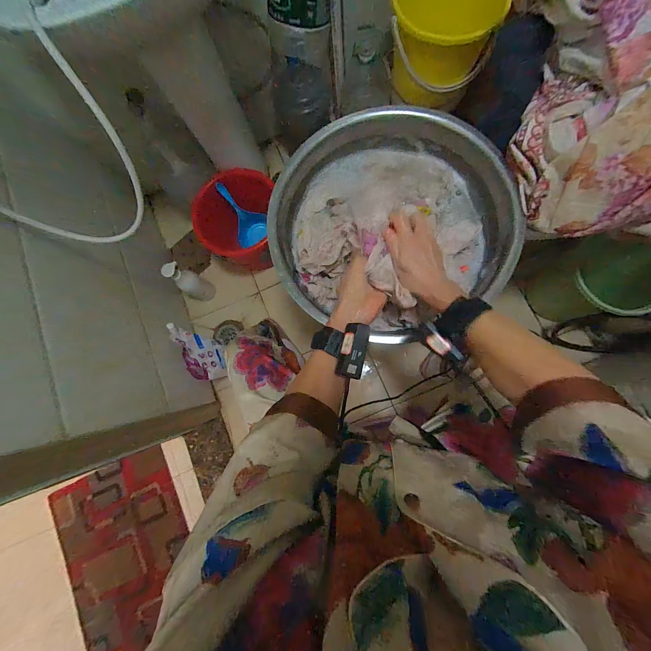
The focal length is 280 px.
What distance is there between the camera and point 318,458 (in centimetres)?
33.5

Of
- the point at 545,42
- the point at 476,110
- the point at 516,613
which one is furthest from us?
the point at 476,110

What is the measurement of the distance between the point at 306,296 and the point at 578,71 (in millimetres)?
600

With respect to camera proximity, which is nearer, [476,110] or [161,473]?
[476,110]

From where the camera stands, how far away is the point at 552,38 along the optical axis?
0.536 m

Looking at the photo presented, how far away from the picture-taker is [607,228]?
47.3 cm

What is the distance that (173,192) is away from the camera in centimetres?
106.9

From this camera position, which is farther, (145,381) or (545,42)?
(145,381)

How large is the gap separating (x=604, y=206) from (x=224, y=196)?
1.002m

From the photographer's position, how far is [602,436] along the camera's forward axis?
23.3 cm

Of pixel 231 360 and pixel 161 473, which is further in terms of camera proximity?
pixel 161 473

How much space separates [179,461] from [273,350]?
804 mm

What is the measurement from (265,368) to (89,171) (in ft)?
2.822

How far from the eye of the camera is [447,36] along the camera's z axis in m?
0.763

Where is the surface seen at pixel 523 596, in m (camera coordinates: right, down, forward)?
(0.121, 0.165, 0.173)

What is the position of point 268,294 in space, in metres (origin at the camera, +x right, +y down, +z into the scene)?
(-0.235, -0.128, 1.161)

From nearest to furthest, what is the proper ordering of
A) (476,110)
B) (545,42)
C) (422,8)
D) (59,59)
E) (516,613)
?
(516,613) < (59,59) < (545,42) < (422,8) < (476,110)

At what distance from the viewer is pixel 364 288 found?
41.9cm

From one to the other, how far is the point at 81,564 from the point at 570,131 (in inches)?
72.94

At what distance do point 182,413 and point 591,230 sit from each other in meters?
1.141

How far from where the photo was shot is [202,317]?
1.139 m

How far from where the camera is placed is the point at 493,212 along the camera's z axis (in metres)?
0.558

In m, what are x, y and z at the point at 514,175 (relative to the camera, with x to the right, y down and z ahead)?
(0.339, -0.269, 0.509)
